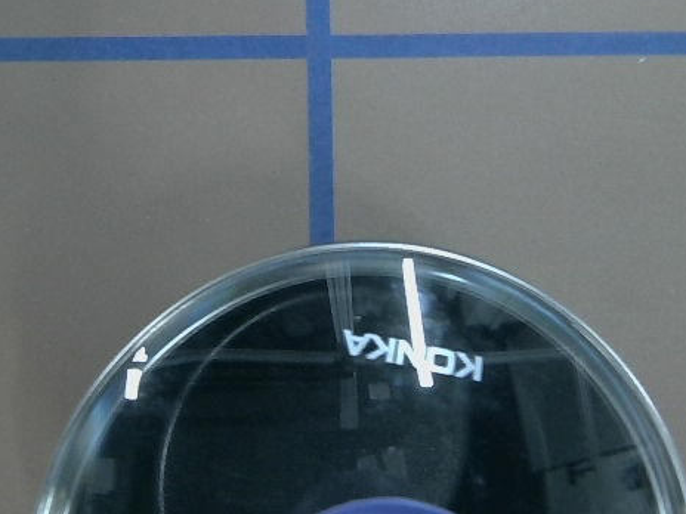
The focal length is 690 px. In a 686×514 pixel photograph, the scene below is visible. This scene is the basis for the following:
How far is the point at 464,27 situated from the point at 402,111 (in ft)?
0.15

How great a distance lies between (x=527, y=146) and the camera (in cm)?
28.3

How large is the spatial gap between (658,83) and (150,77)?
0.692ft

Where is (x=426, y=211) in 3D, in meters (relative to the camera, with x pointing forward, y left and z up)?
(0.280, -0.034, 0.018)

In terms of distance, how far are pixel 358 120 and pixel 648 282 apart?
0.14 m

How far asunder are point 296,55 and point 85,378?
15.6cm

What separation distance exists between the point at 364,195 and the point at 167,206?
0.08 meters

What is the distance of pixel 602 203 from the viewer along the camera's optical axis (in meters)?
0.28

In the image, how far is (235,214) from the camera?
0.28 metres

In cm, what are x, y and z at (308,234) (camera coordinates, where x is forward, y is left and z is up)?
(27.7, 1.4, 0.9)

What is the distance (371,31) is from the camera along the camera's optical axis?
28.3cm

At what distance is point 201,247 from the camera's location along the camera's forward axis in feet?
0.90

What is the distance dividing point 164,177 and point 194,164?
0.01 m

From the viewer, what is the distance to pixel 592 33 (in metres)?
0.29

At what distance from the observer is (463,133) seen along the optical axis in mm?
282

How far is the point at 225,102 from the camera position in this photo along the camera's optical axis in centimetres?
27.9

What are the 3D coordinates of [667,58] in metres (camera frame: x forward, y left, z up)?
(0.288, -0.136, 0.083)

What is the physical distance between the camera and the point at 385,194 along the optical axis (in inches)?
11.01
